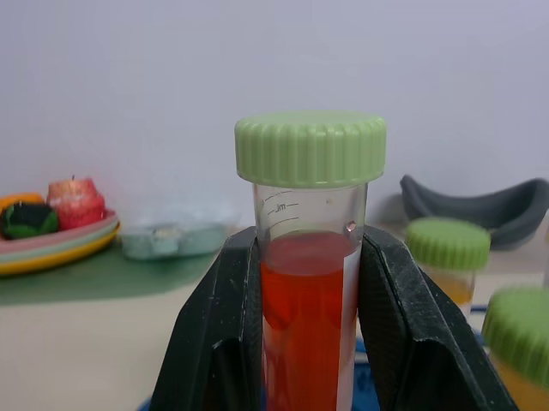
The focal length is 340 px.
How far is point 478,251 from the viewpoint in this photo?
0.15 metres

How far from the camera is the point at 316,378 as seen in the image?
0.09 meters

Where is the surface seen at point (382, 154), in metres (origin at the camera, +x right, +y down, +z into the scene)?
(0.023, -0.011, 0.074)

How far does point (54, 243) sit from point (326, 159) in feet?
1.44

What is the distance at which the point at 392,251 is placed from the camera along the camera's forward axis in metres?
0.07

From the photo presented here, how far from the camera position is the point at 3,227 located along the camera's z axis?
0.42 metres

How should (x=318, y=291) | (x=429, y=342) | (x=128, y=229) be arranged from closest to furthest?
(x=429, y=342) < (x=318, y=291) < (x=128, y=229)

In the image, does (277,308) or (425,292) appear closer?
(425,292)

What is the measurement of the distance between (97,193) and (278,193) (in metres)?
0.52

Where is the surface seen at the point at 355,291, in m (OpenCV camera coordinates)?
(0.020, 0.021, 0.084)

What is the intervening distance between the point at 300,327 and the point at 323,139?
0.152 ft

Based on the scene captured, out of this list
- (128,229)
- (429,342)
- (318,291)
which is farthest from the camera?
(128,229)

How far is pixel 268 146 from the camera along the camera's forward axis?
2.69 inches

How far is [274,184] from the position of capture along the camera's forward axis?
7.1 cm

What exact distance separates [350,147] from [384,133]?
0.01 m

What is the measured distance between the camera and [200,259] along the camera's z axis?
439 millimetres

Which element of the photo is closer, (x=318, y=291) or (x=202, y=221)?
(x=318, y=291)

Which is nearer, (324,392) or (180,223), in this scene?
(324,392)

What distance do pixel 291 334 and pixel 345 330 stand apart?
0.01 meters

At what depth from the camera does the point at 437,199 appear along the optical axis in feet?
1.77

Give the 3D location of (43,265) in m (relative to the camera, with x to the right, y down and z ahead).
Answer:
(-0.276, 0.070, 0.398)

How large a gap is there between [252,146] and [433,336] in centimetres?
4.9

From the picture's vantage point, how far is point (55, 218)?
0.44 meters
